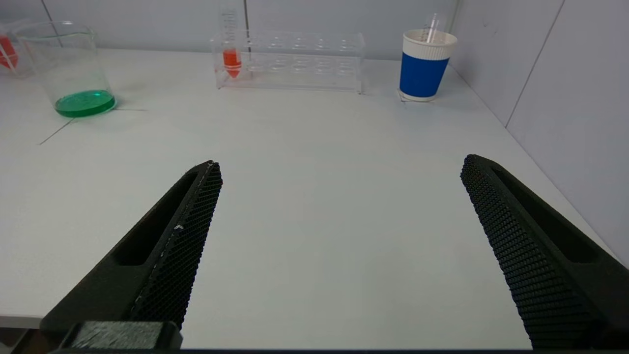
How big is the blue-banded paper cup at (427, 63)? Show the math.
True span ~ 9.0 cm
Edge pixels: (425, 101), (429, 42)
Span in pixels = sqrt((429 - 425)**2 + (101 - 42)**2) = 59 px
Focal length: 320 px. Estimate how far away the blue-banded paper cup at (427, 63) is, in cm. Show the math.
Depth = focal length * true span / span in pixels = 320 * 9.0 / 59 = 48.8 cm
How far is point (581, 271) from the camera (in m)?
0.071
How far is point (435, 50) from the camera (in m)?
0.445
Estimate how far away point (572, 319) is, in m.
0.069
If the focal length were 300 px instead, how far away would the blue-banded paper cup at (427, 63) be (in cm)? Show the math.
Depth = focal length * true span / span in pixels = 300 * 9.0 / 59 = 45.8 cm
